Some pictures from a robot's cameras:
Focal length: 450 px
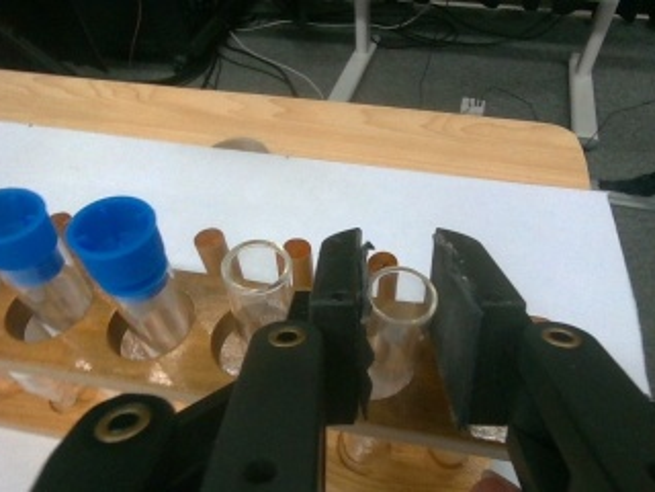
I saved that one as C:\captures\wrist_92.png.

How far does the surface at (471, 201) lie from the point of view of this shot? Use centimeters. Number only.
26.0
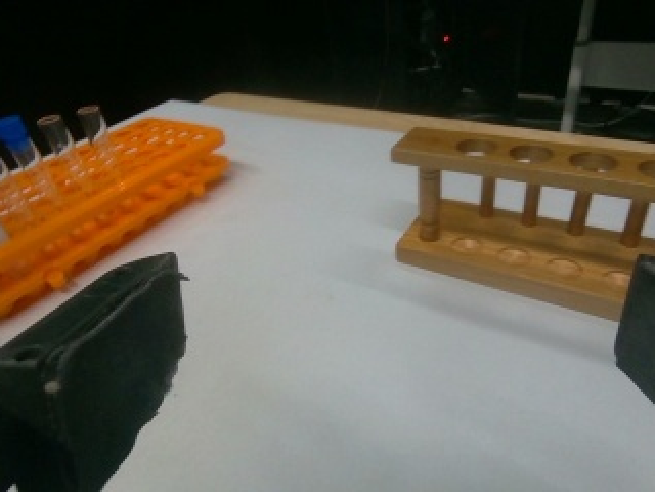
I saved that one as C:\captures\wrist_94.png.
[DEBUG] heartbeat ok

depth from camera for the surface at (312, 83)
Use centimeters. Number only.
165.6
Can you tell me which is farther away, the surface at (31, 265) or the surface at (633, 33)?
surface at (633, 33)
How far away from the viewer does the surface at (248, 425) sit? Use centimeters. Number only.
22.4
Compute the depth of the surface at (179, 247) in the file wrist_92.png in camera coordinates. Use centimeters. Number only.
25.2
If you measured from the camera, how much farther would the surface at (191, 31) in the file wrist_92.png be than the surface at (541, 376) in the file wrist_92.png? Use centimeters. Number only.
148.0
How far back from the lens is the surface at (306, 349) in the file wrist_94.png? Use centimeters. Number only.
25.7
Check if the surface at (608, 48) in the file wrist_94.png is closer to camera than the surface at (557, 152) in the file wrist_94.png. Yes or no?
no
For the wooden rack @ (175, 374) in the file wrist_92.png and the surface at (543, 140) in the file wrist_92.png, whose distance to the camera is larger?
surface at (543, 140) in the file wrist_92.png
